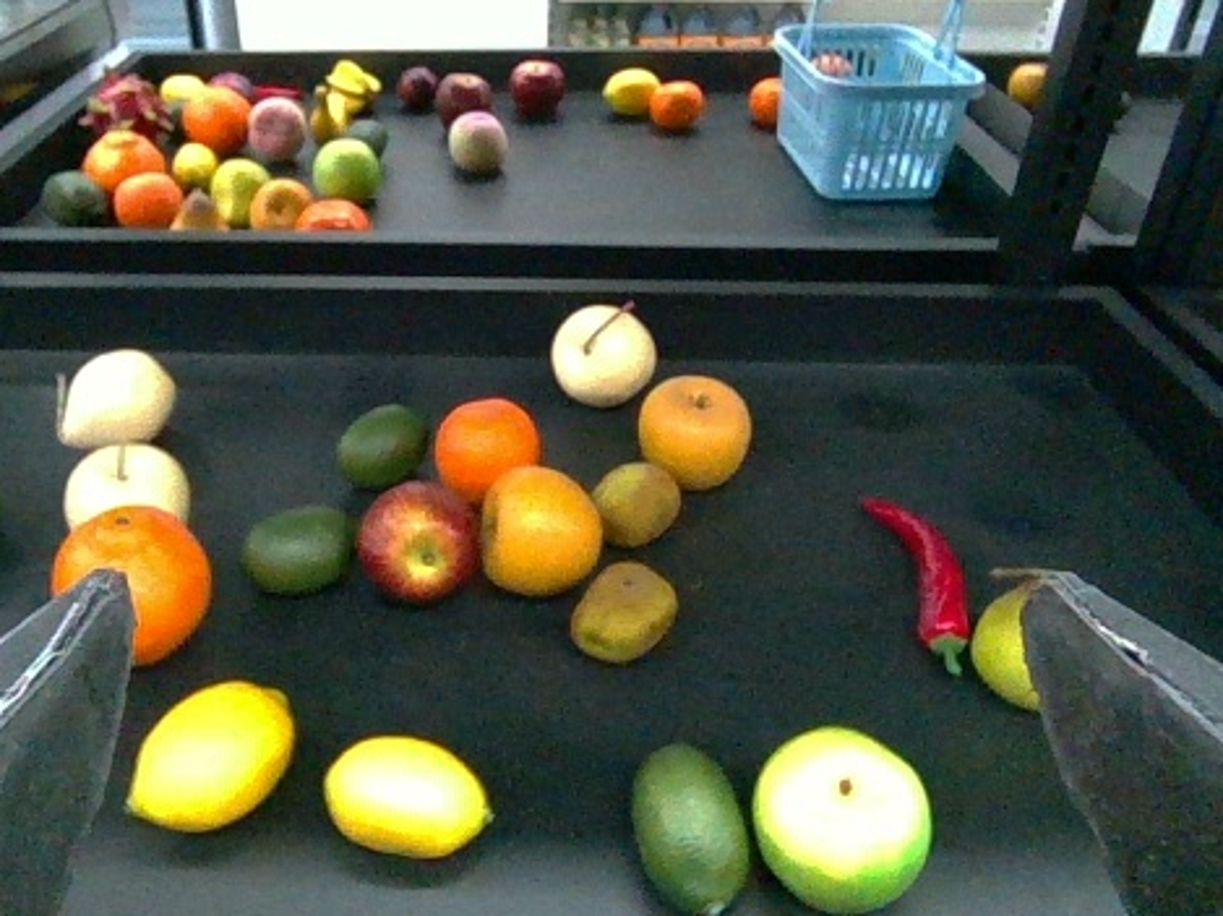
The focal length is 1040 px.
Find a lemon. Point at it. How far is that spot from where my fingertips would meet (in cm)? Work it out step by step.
Where the fingertips would meet: at (567, 611), depth: about 10.0 cm
Lemon: at (410, 797), depth: about 52.4 cm
Ahead = object depth - fingertip depth = 52.4 - 10.0 = 42.4 cm
Right of the fingertips: about -4.6 cm
Down from the fingertips: about 19.0 cm
Straight-line distance = sqrt(ahead^2 + right^2 + down^2) = sqrt(42.4^2 + (-4.6)^2 + 19.0^2) = 46.7 cm
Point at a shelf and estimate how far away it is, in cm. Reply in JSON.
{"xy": [799, 525], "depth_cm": 76.1}
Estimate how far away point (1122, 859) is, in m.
0.09
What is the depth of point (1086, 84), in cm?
87.3
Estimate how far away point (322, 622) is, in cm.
68.2
